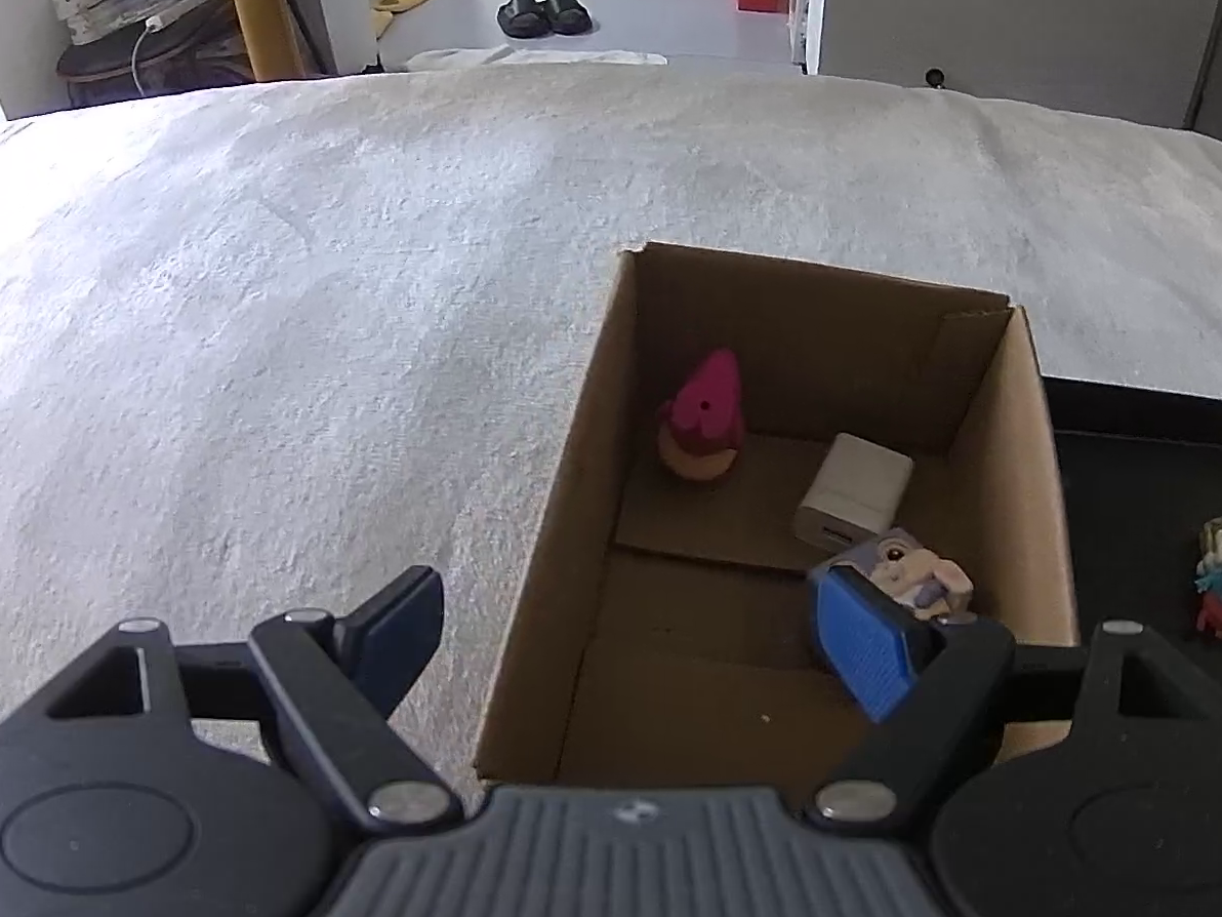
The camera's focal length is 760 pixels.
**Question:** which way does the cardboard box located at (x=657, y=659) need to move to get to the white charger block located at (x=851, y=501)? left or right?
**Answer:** Right.

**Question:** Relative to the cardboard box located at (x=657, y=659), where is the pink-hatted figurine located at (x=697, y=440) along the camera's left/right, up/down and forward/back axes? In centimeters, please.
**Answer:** Right by 1.4 centimetres, up by 7.8 centimetres and forward by 0.7 centimetres.

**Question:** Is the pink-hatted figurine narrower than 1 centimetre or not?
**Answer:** No.

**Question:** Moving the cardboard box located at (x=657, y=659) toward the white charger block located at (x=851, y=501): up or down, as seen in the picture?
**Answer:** Up.

